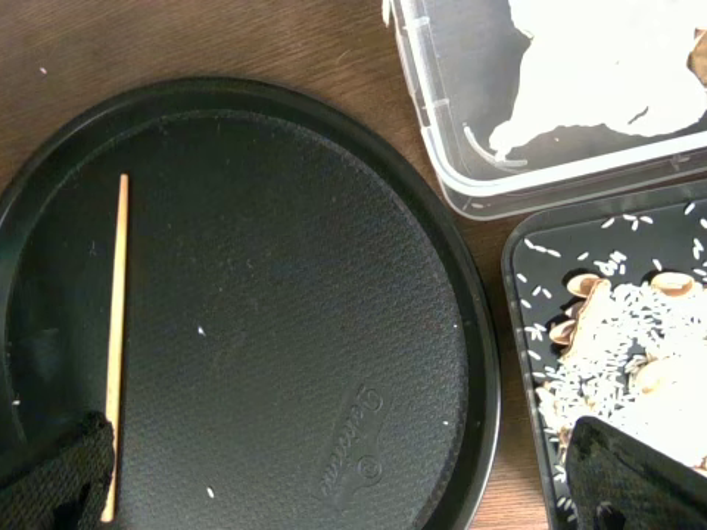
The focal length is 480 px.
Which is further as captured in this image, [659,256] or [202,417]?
[202,417]

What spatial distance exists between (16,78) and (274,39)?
0.198 meters

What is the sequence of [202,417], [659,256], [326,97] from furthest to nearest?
[202,417]
[326,97]
[659,256]

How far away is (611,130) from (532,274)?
0.084 metres

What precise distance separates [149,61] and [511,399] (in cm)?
31.1

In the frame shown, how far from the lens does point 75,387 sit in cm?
33.1

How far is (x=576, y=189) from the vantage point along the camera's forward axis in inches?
10.10

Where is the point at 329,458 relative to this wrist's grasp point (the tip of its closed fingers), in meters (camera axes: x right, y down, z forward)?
(-0.012, 0.084, 0.198)

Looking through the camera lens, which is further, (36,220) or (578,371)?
(36,220)

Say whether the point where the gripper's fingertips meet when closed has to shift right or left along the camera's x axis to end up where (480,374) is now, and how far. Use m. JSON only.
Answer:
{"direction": "right", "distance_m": 0.072}

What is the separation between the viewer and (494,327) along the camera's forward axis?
254mm

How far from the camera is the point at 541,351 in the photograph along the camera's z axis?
0.265 meters

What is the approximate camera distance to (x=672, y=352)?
0.250 m

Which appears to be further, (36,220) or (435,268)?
(36,220)

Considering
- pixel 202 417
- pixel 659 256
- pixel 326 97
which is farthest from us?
pixel 202 417

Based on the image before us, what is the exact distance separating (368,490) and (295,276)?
0.137m

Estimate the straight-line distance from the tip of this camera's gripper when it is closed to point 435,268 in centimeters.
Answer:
18.8

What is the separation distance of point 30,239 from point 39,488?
1.063 ft

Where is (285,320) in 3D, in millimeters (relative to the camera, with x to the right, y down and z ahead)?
(-43, 34, 295)

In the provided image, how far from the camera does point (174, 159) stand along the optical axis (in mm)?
306

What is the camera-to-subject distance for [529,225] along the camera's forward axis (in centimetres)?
26.3

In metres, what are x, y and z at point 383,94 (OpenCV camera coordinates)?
(0.017, -0.099, 0.279)

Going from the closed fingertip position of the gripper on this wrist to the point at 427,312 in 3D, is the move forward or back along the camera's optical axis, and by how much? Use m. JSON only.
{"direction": "forward", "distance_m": 0.181}

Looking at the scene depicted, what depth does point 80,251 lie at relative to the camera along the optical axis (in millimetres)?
325

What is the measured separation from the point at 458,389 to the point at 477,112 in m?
0.155

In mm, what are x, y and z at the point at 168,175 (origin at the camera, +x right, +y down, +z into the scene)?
(-121, -58, 307)

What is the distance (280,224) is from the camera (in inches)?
11.53
